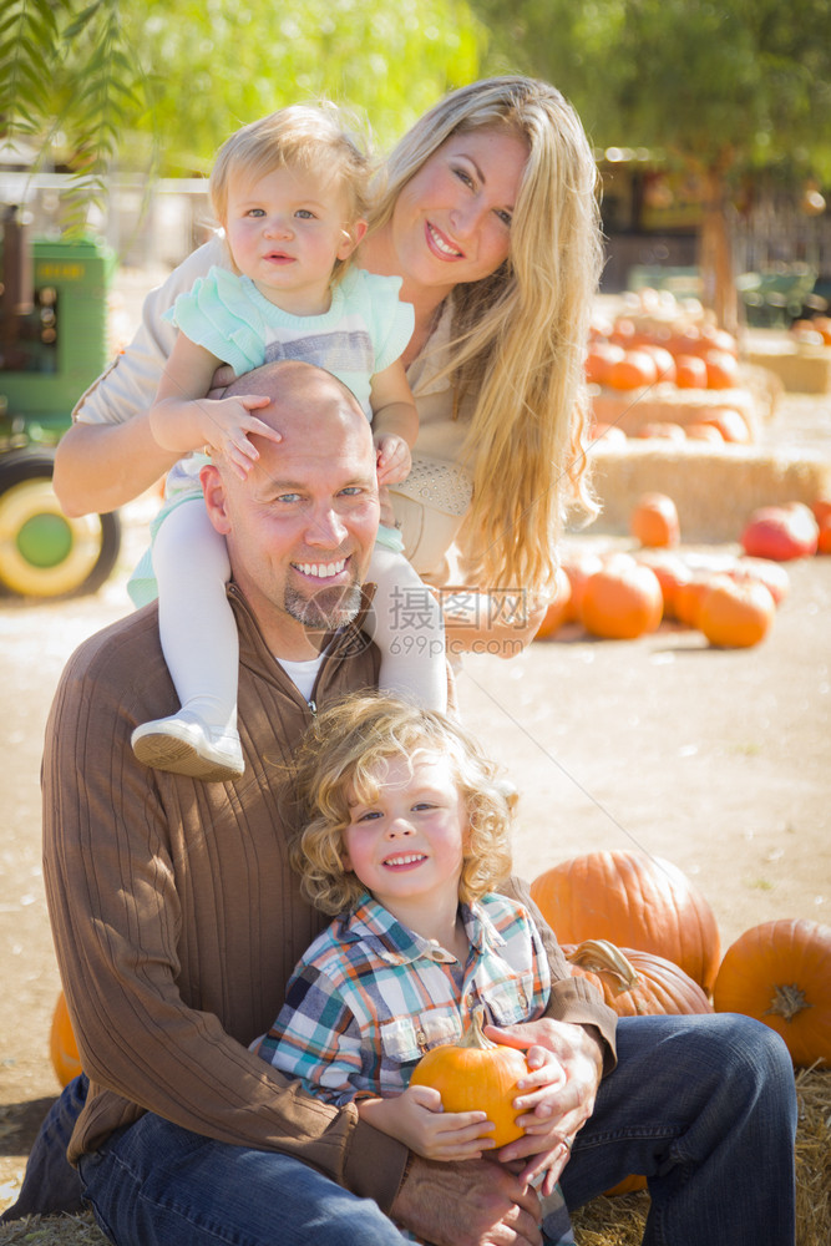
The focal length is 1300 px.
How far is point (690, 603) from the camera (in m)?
7.64
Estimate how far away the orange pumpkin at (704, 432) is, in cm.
1176.6
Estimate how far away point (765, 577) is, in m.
7.88
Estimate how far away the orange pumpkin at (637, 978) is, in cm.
286.1
